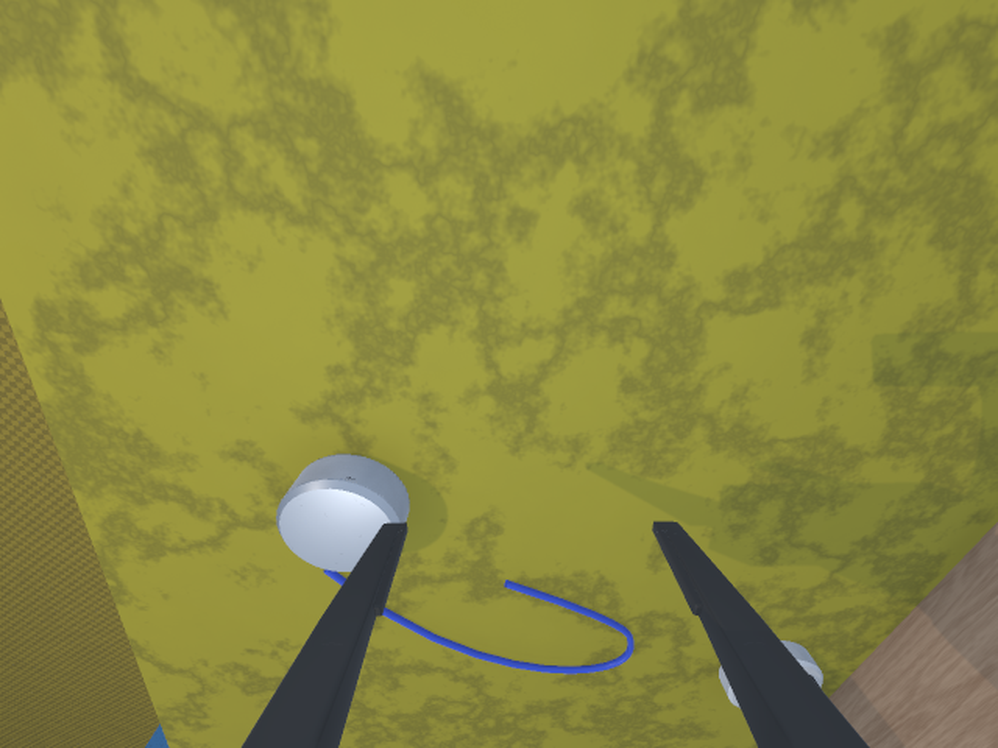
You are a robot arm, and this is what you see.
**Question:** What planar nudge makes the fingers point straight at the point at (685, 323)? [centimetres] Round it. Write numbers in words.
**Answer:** Ten centimetres to the right and six centimetres up

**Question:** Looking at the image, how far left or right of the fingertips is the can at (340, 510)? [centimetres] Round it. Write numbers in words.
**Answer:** Twelve centimetres to the left

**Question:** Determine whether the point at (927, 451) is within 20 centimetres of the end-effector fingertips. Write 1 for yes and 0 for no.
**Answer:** 0

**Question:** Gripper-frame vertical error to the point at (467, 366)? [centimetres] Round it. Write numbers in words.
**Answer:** Three centimetres up

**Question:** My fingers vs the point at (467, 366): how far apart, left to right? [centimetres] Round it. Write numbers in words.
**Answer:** Three centimetres to the left

